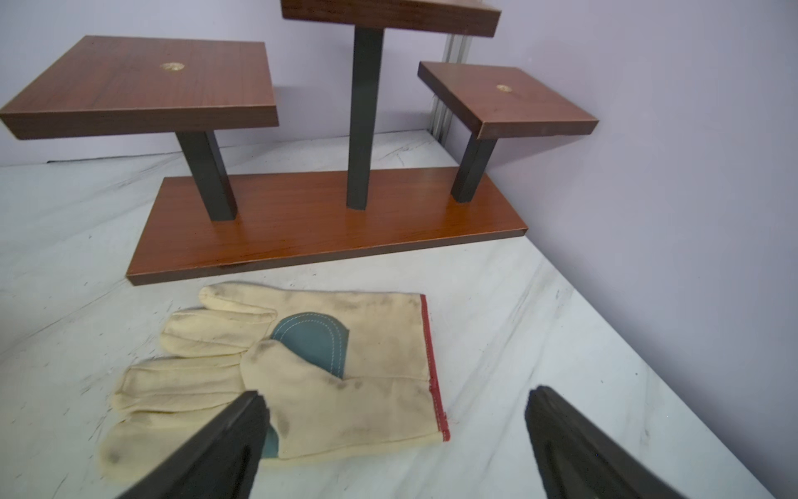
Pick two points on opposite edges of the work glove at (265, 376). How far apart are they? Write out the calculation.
True size ≈ 14.5 cm
Edge pixels: (256, 285), (275, 464)
Size in the image = √((275 - 256)² + (464 - 285)²) = 180 px
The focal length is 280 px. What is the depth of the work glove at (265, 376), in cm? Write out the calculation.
Distance from the camera = focal length × true size / size in the image = 280 × 14.5 / 180 = 22.6 cm
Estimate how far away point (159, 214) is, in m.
0.32
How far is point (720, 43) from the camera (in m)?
0.22
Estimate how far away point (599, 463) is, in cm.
6.5
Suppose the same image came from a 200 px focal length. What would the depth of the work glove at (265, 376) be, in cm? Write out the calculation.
Distance from the camera = focal length × true size / size in the image = 200 × 14.5 / 180 = 16.1 cm
